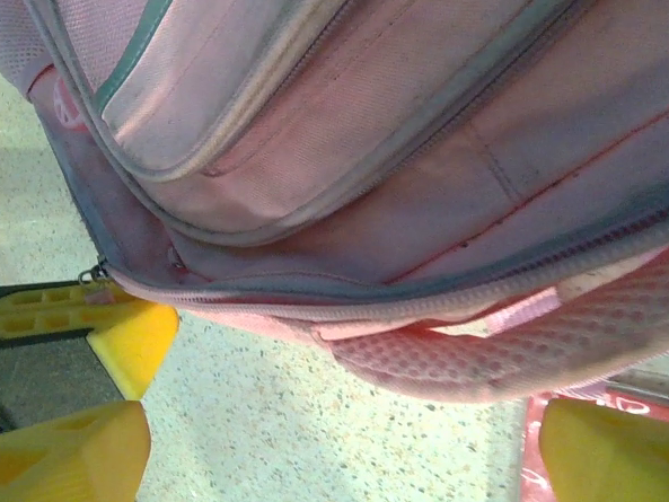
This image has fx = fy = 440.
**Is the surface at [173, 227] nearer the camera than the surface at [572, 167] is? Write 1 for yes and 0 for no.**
0

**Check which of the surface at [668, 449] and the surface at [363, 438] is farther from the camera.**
The surface at [363, 438].

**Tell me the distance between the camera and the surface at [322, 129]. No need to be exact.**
5 in.

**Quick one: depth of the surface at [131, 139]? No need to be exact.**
6 in.

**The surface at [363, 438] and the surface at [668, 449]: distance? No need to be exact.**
7 in.

